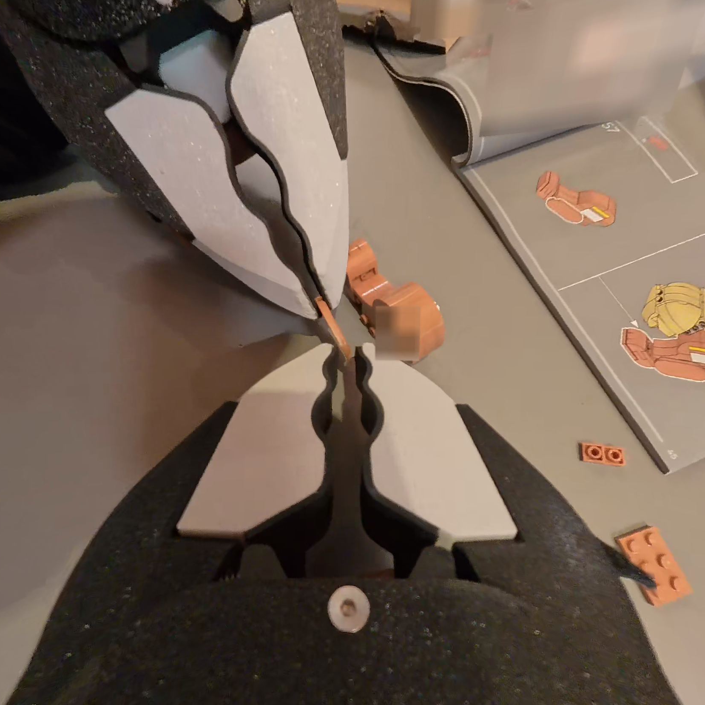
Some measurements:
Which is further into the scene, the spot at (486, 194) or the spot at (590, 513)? the spot at (486, 194)
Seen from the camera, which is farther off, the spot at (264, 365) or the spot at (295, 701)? the spot at (264, 365)
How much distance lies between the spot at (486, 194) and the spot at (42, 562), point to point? 280 millimeters
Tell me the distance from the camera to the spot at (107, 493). 147 millimeters
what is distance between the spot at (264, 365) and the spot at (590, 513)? 159 millimeters
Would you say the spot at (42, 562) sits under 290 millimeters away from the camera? yep
